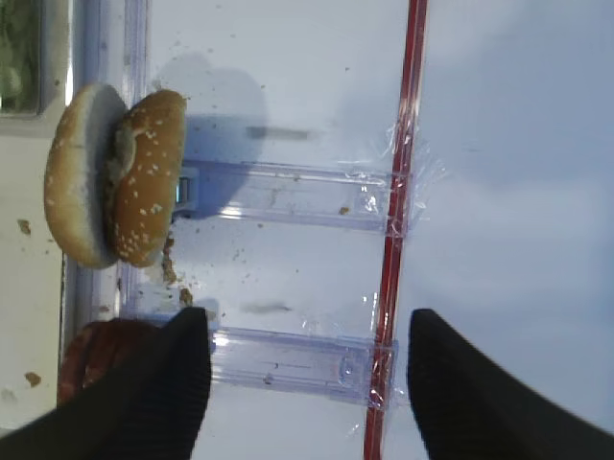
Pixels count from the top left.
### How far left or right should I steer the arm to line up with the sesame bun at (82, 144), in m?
left: 0.092 m

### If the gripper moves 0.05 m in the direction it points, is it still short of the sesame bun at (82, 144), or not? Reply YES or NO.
YES

